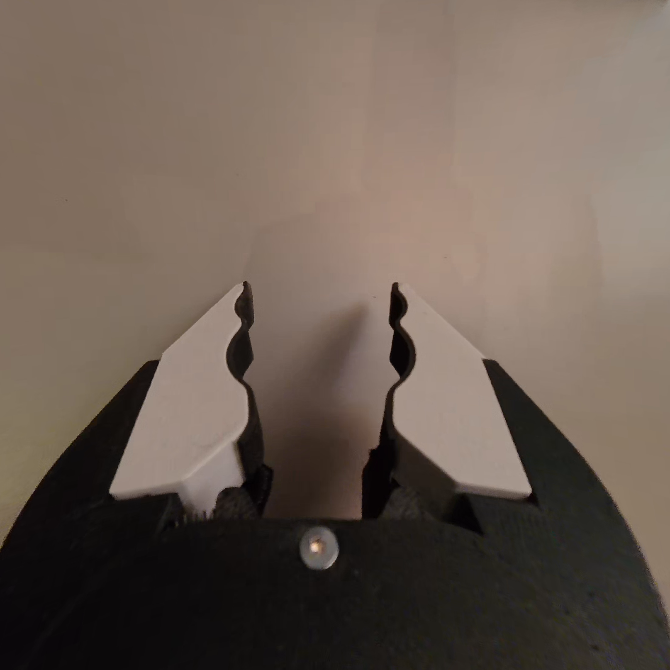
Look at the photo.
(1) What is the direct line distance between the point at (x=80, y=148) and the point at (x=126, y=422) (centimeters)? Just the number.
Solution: 13.7
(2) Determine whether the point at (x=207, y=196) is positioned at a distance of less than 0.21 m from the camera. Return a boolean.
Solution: True
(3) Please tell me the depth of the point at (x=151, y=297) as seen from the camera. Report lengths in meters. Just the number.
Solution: 0.141
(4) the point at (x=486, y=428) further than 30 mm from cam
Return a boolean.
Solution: True
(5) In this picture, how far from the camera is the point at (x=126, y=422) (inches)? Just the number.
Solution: 2.8
